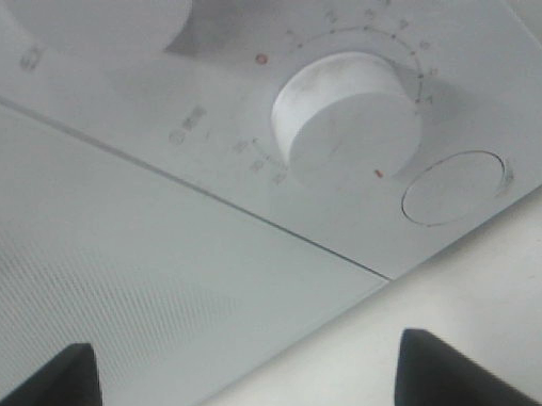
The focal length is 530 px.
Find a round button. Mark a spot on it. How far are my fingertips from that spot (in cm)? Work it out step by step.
Where the fingertips would meet: at (237, 374), depth ~ 12.0 cm
Round button: at (451, 185), depth ~ 17.7 cm
Forward = object depth - fingertip depth = 17.7 - 12.0 = 5.7 cm
Right of the fingertips ~ 7.1 cm
Down from the fingertips ~ -4.8 cm
Distance = sqrt(forward**2 + right**2 + down**2) = sqrt(5.7**2 + 7.1**2 + (-4.8)**2) = 10.3 cm
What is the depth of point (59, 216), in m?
0.162
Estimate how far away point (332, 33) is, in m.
0.130
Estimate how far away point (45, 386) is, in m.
0.094
